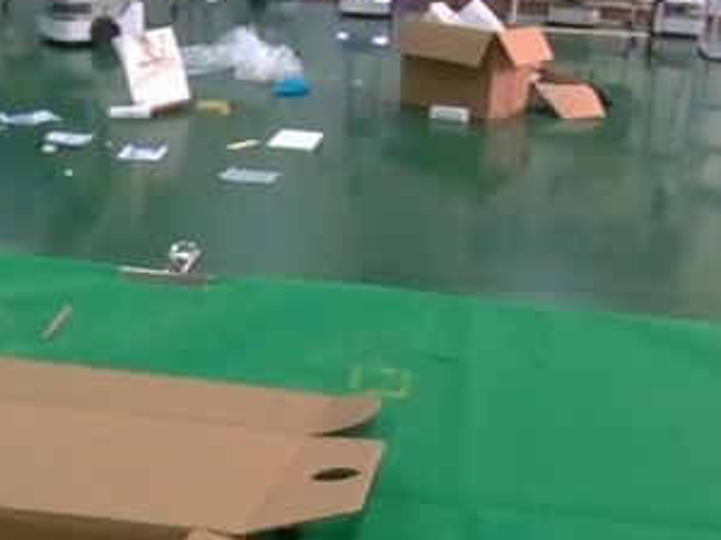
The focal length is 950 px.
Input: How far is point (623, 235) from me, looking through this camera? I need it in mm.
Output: 3002
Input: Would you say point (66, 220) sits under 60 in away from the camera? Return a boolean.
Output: false
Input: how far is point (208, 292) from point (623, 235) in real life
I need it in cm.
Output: 245.8
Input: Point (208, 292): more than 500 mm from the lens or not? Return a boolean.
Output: true
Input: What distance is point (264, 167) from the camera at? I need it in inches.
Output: 134.8
